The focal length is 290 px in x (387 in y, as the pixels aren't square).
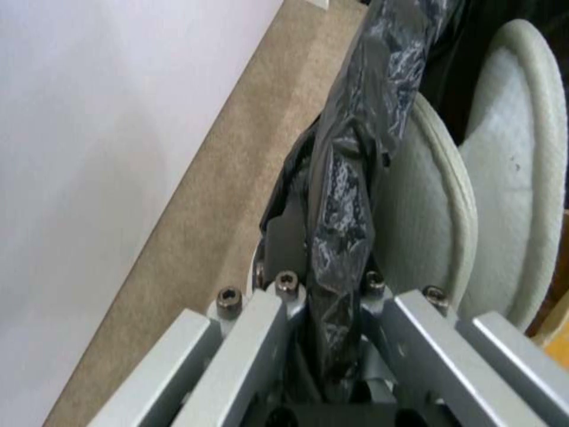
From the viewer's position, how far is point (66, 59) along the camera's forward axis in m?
0.26

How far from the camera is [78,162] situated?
12.68 inches

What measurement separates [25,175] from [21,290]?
102 millimetres

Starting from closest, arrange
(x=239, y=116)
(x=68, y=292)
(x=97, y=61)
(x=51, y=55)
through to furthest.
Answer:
1. (x=51, y=55)
2. (x=97, y=61)
3. (x=68, y=292)
4. (x=239, y=116)

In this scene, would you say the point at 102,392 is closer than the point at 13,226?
No

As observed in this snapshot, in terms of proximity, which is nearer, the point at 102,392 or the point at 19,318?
the point at 19,318

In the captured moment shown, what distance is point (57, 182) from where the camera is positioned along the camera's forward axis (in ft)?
0.99

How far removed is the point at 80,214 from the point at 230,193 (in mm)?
289

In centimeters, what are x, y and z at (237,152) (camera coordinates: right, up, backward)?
(-10.3, 10.1, -65.1)

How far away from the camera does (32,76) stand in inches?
9.42

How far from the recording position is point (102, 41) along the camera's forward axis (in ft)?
0.98

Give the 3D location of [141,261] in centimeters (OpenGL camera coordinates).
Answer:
(-25.0, -6.5, -51.4)

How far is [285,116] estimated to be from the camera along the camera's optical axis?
0.73 m

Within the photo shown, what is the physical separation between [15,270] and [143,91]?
0.689ft

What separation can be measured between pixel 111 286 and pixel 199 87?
0.984ft

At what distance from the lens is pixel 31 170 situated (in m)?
0.27

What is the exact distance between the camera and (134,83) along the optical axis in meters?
0.37
